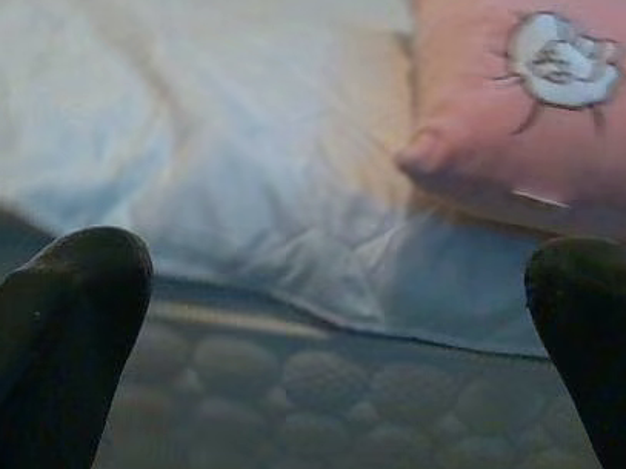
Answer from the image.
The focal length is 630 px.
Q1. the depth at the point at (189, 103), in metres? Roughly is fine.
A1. 0.48

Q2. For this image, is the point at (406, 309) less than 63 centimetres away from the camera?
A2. Yes

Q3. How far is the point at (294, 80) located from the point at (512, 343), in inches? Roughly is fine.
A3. 11

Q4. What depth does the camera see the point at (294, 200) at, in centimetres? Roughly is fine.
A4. 44

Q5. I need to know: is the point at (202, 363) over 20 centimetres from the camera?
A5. Yes

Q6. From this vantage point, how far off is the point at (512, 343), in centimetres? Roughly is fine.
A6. 46

